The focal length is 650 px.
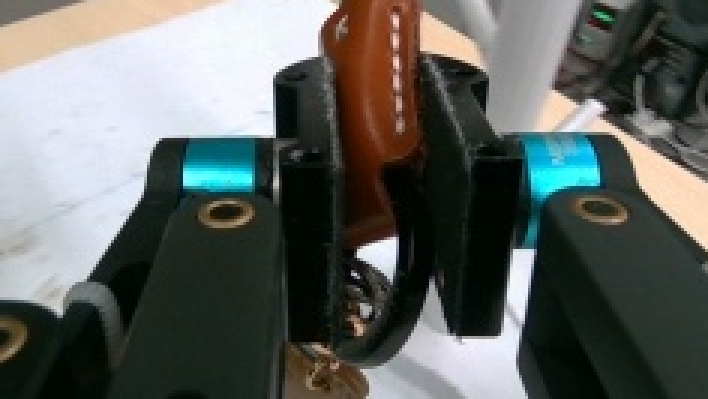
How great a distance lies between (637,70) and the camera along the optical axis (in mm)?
1491

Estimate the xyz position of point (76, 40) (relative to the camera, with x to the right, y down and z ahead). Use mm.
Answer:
(-196, -112, 443)

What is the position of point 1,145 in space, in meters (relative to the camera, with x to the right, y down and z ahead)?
(-0.196, -0.030, 0.351)

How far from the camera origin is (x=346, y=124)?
108 millimetres

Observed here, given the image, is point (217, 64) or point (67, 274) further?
point (217, 64)

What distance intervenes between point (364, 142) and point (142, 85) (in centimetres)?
32.6

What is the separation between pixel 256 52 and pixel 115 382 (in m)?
0.399

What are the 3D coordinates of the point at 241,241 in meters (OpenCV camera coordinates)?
(-0.012, 0.004, 0.070)

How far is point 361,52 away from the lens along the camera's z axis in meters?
0.109

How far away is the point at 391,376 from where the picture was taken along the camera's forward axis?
27.4 cm

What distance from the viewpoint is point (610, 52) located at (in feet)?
5.087

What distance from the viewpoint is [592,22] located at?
157.9 centimetres

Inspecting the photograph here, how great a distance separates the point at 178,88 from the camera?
39.8cm

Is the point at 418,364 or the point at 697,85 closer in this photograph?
the point at 418,364

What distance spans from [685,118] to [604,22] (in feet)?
0.951

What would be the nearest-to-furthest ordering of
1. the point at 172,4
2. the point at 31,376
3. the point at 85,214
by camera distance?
the point at 31,376
the point at 85,214
the point at 172,4

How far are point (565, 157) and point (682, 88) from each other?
4.984ft

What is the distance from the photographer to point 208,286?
6.3 centimetres

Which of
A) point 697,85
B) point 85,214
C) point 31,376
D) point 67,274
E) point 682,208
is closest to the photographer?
point 31,376

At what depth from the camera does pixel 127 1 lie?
48.1 centimetres

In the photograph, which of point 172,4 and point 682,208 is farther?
point 172,4

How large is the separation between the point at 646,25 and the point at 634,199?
60.01 inches

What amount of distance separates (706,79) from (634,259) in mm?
1567
